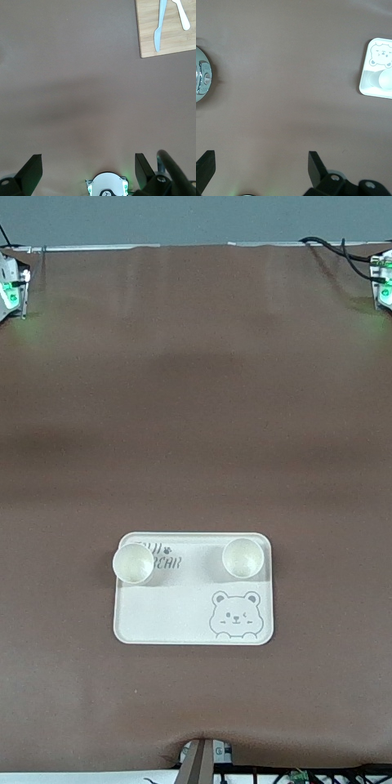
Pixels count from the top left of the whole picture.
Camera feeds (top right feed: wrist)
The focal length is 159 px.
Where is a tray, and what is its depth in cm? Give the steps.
Pixel: (380, 49)
Endpoints: (379, 96), (386, 39)
Apparent size = sqrt((386 - 379)^2 + (96 - 39)^2) = 57 px
Physical size: about 22.2 cm
Distance from the camera = focal length * physical size / apparent size = 159 * 22.2 / 57 = 61.9 cm
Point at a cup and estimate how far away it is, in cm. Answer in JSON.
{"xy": [388, 79], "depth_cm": 57.3}
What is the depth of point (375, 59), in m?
0.61
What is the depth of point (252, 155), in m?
0.69
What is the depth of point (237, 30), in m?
0.62
